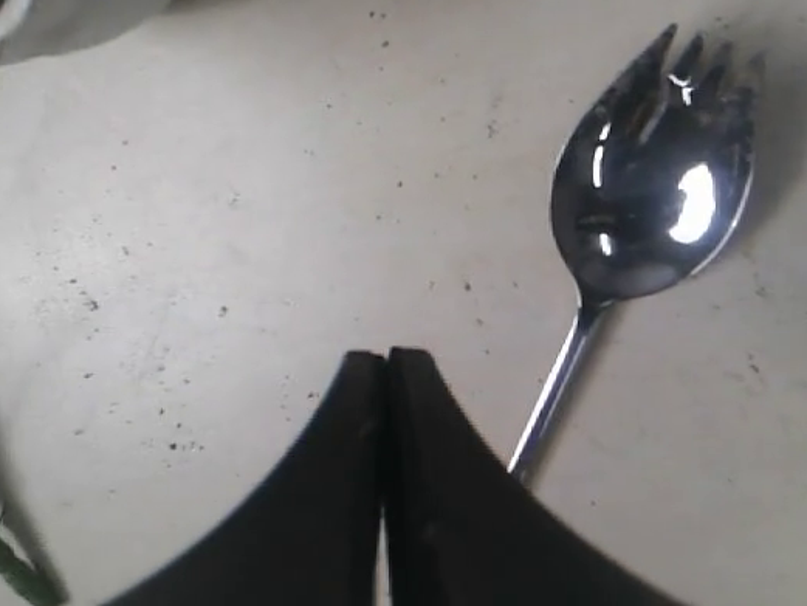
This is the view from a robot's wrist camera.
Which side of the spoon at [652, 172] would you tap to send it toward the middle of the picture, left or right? right
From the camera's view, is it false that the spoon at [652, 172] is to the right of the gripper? no
